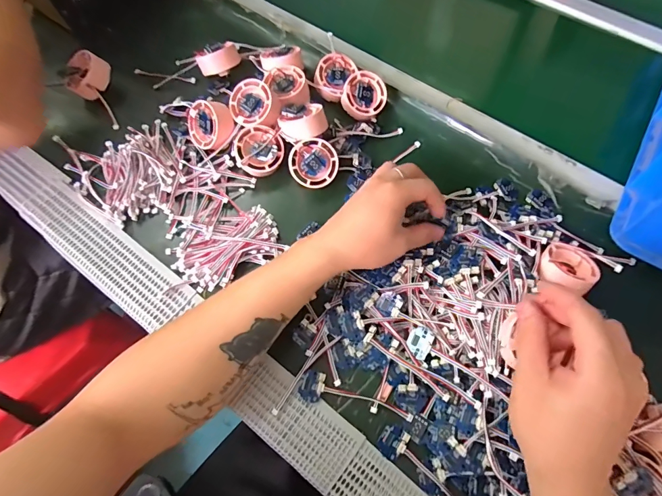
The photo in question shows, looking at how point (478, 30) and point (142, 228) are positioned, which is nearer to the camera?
point (142, 228)

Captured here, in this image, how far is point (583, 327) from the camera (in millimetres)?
229

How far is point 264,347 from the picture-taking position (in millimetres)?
336

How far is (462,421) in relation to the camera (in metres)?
0.32

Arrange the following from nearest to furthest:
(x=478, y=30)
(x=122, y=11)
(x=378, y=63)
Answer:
(x=378, y=63)
(x=122, y=11)
(x=478, y=30)

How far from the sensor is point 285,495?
43.9 centimetres

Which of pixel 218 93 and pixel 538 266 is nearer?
pixel 538 266

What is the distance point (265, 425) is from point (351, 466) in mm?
84

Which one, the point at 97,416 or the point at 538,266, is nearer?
the point at 97,416

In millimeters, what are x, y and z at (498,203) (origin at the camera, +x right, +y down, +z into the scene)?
(191, -51, 413)

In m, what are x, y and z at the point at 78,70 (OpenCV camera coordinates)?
(-0.318, -0.226, 0.511)

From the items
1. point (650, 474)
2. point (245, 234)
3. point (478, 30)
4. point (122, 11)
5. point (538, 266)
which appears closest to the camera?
point (650, 474)

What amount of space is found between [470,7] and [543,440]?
30.44 inches

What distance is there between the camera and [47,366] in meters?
0.64

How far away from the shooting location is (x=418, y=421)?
333mm

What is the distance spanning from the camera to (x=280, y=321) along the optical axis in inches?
13.10

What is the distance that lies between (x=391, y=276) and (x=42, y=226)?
0.39 metres

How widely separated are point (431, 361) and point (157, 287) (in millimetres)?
285

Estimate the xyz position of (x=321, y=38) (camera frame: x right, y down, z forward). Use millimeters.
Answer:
(-11, -296, 537)

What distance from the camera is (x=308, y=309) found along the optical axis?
1.252 ft

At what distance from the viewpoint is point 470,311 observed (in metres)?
0.33

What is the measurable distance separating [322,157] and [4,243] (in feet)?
1.61

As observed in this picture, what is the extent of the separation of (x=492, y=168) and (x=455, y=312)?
0.653 ft
